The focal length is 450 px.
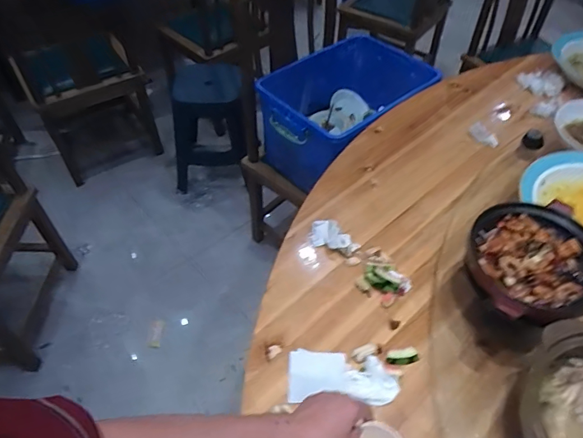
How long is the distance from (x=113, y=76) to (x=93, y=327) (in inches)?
36.70

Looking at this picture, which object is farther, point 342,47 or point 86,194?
point 86,194

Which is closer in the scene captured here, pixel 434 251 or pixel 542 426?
pixel 542 426

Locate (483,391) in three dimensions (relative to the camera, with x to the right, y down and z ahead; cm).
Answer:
(30.4, 27.4, 70.9)

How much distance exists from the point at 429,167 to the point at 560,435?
615 mm

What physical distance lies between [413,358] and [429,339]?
49mm

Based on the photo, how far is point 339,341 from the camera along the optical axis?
0.761 metres

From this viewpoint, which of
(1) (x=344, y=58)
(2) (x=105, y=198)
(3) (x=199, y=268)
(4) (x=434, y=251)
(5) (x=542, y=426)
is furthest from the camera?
(2) (x=105, y=198)

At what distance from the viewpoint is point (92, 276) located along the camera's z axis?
5.408 ft

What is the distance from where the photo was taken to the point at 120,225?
1.822m

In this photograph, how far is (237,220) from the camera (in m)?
1.854

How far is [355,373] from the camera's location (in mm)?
719

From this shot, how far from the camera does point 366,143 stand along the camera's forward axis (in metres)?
1.078

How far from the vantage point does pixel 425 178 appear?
1028 mm

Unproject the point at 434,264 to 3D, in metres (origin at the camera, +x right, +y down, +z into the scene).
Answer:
(0.277, 0.088, 0.865)

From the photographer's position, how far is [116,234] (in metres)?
1.775

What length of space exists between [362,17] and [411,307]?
1.922 meters

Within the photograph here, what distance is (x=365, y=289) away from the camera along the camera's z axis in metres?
0.829

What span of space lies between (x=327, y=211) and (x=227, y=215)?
0.978 meters

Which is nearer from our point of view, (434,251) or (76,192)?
(434,251)

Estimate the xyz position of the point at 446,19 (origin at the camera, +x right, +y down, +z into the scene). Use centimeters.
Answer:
(90.8, -116.6, 260.6)

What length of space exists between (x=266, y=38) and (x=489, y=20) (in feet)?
3.141

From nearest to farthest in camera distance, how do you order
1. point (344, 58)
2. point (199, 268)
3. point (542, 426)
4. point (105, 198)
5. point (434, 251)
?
point (542, 426), point (434, 251), point (344, 58), point (199, 268), point (105, 198)
